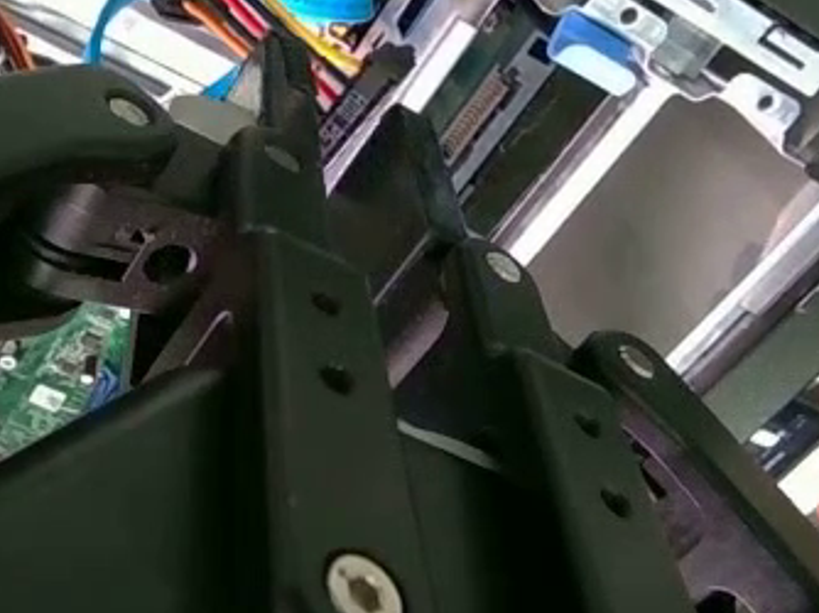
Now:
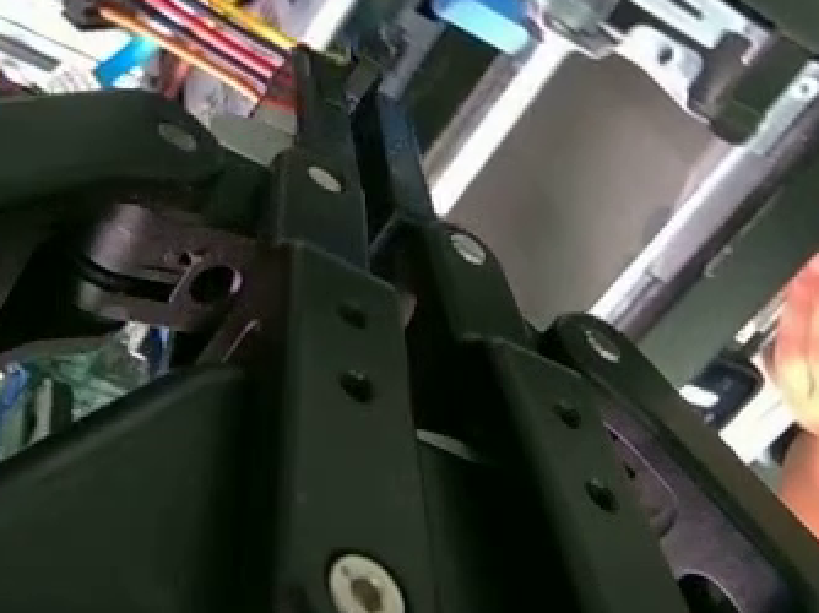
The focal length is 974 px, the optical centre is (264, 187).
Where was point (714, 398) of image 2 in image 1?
[784, 435]
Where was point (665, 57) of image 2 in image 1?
[764, 103]
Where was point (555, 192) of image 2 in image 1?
[642, 225]
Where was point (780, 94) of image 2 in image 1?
out of view
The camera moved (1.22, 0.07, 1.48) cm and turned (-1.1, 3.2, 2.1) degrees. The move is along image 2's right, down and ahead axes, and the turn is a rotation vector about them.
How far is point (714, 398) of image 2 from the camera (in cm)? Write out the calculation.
Same point in image 1: (784, 435)
Lens distortion: small
Without the rotation = (784, 435) rotated by (1.1, -3.2, -2.1) degrees = (722, 391)
Parallax in x = 722 - 714 = 8 px, too small to triangulate
Depth by eye ≈ 44.8 cm
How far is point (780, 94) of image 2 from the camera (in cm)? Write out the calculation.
Same point in image 1: out of view, so can't triangulate
Depth by eye ≈ 17.4 cm
